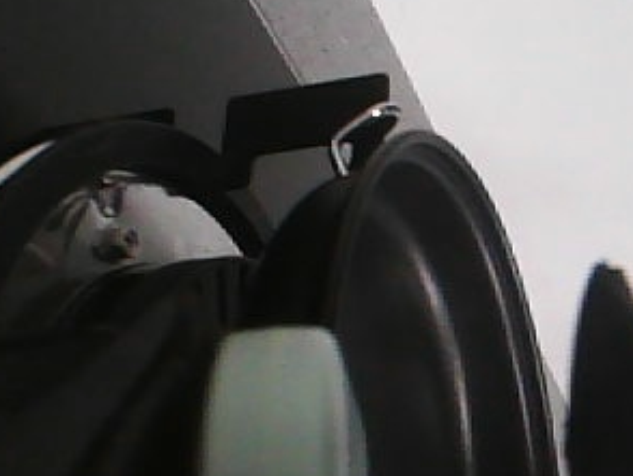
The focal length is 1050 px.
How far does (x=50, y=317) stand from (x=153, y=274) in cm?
2.4

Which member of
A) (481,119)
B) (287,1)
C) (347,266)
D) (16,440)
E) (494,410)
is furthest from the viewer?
(481,119)

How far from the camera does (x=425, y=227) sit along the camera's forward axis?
28.4cm

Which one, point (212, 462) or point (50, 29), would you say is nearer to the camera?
point (212, 462)

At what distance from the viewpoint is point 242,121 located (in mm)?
300

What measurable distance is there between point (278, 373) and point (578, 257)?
554mm

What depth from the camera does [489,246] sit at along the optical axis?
0.970 ft

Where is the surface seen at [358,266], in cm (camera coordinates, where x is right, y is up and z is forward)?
(1.1, -0.7, 27.0)

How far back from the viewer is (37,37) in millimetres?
258

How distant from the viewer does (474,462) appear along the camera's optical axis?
30.9 cm

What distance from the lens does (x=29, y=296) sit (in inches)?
8.77

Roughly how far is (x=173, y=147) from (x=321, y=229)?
9.3 centimetres

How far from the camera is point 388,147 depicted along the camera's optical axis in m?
0.227

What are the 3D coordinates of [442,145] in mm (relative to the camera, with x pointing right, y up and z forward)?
(32, 23, 265)

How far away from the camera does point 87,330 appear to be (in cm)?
16.8

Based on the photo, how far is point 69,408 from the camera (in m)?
0.094

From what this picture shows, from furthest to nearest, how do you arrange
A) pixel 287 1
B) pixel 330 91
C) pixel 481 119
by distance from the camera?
pixel 481 119
pixel 287 1
pixel 330 91

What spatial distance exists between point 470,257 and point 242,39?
0.378 ft

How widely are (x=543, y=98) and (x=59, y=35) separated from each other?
308mm

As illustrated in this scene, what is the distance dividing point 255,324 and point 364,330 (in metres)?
0.087

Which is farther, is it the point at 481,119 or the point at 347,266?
the point at 481,119

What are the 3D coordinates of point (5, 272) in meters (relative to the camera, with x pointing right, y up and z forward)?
(-0.061, -0.006, 0.217)

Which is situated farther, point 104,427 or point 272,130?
point 272,130
